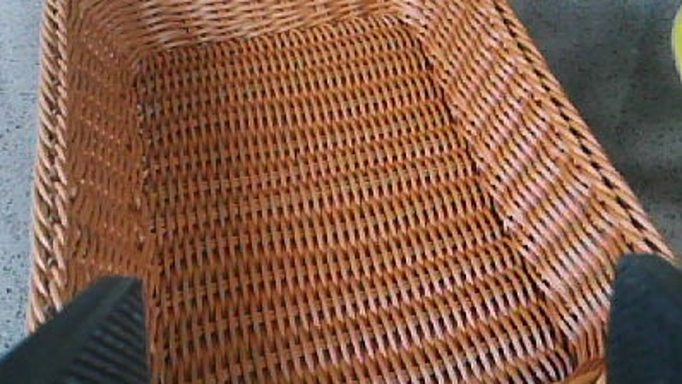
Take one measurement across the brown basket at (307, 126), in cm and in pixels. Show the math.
Physical span ≈ 24.1 cm
Opposite edges: (31, 276), (583, 124)
Span in the image = √((583 − 31)² + (276 − 124)²) = 573 px
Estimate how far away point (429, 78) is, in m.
0.493
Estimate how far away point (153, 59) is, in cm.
50.7
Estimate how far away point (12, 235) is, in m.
0.423
